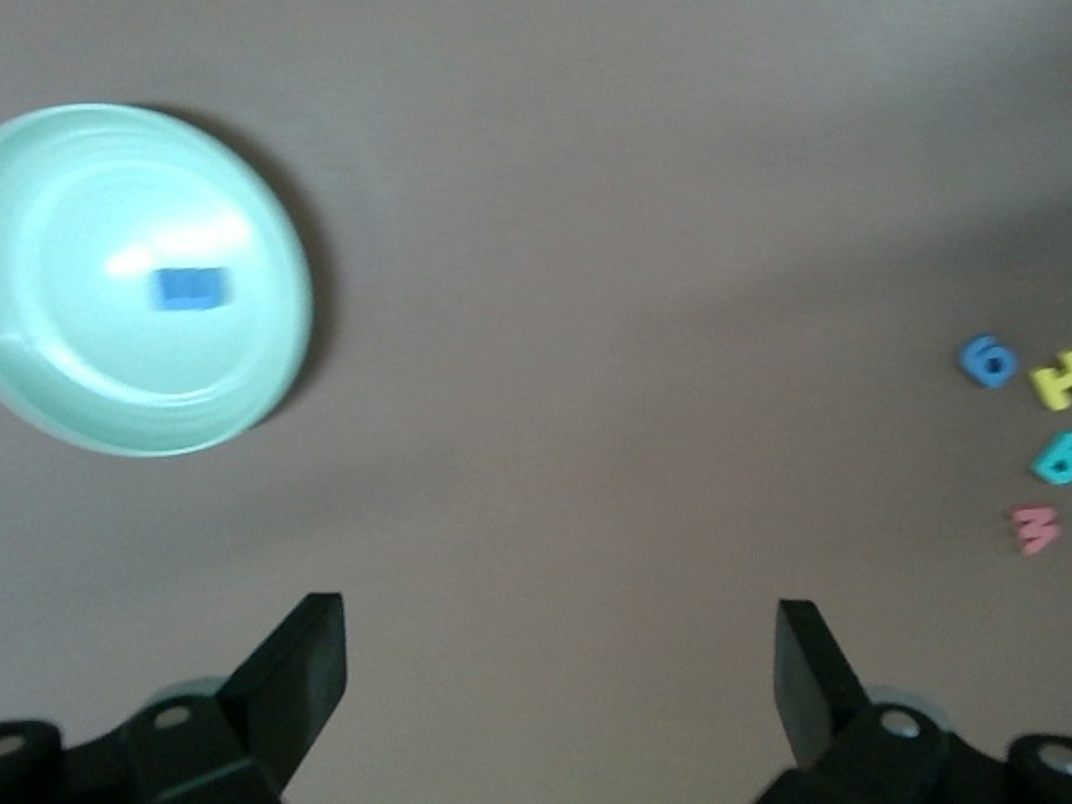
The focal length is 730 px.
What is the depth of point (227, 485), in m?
0.468
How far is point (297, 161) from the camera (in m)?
0.417
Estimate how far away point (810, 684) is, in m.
0.123
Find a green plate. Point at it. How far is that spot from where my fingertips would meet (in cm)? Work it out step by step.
Where the fingertips would meet: at (562, 635), depth ≈ 16.4 cm
Green plate: at (155, 295), depth ≈ 42.6 cm
Ahead = object depth - fingertip depth = 42.6 - 16.4 = 26.2 cm
Right of the fingertips ≈ -25.5 cm
Down from the fingertips ≈ -10.0 cm
Straight-line distance = √(ahead² + right² + down²) = √(26.2² + (-25.5)² + (-10.0)²) = 37.9 cm
